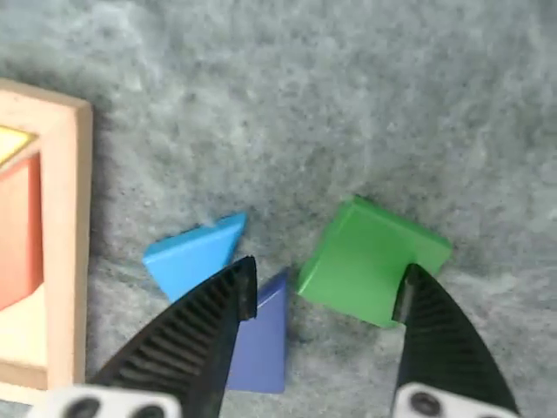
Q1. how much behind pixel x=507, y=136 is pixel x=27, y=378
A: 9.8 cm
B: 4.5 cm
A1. B: 4.5 cm

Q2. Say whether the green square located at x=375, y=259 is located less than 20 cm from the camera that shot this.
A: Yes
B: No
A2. A: Yes

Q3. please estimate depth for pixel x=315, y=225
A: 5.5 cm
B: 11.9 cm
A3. B: 11.9 cm

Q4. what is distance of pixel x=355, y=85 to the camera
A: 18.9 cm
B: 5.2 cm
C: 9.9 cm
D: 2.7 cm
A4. C: 9.9 cm

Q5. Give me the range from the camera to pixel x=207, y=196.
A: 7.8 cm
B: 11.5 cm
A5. B: 11.5 cm

